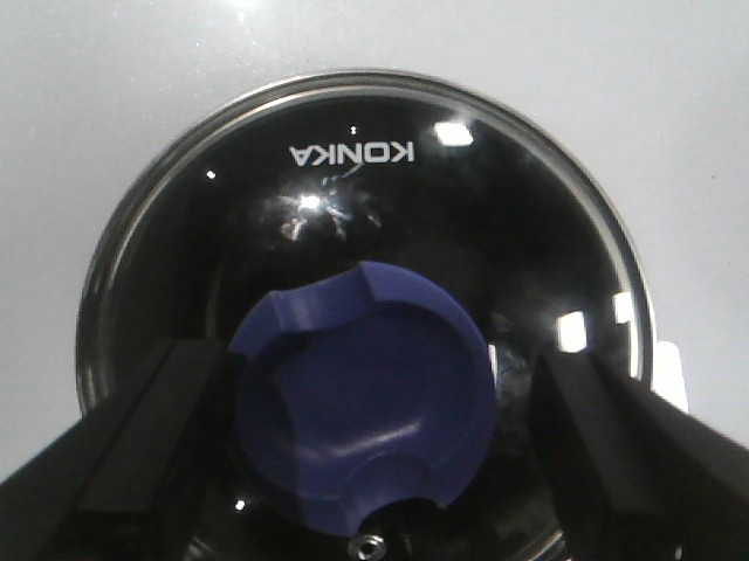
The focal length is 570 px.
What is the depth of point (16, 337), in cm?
26.9
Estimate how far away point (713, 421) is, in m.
0.26
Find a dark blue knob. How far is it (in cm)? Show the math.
Pixel: (365, 402)
Edges: (236, 435), (488, 358)
Span in the image = sqrt((488 - 236)**2 + (435 - 358)**2) = 264 px
Actual span ~ 5.8 cm
Distance from the camera = focal length * actual span / span in the image = 570 * 5.8 / 264 = 12.5 cm
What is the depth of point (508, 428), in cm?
17.1
